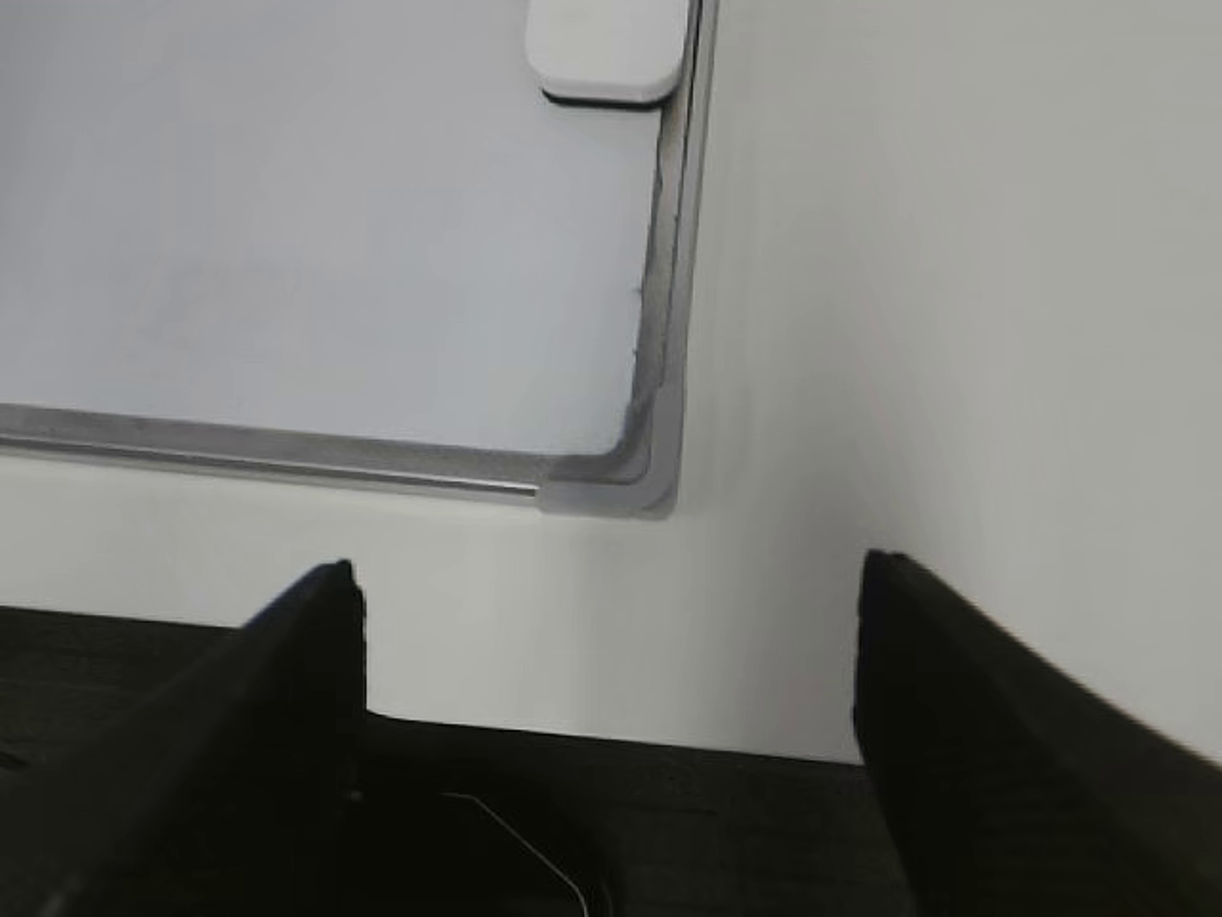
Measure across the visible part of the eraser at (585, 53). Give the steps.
True span ≈ 6.4 cm
Edges: (526, 53), (684, 53)
Span in pixels = 684 - 526 = 158 px
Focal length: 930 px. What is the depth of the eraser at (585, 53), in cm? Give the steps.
Distance from the camera = focal length × true span / span in pixels = 930 × 6.4 / 158 = 37.7 cm
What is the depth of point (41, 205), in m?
0.384
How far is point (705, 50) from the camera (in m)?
0.384
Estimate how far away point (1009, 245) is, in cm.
35.4
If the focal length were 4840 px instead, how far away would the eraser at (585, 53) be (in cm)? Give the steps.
Distance from the camera = focal length × true span / span in pixels = 4840 × 6.4 / 158 = 196.1 cm
